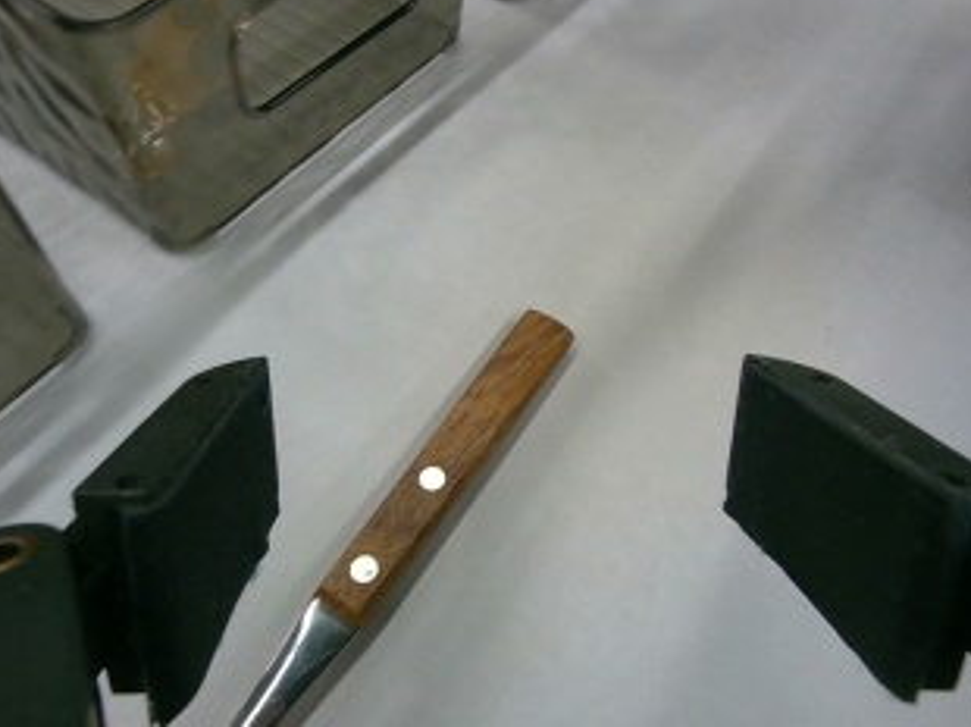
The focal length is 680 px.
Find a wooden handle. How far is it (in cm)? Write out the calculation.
Position in the image: (443, 468)
Opposite edges: (336, 612), (556, 320)
Span in pixels = sqrt((556 - 336)**2 + (612 - 320)**2) = 366 px
Real span ~ 9.7 cm
Depth = focal length * real span / span in pixels = 680 * 9.7 / 366 = 18.0 cm
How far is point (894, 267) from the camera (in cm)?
22.8
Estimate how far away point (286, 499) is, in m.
0.171
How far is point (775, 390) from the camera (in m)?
0.089
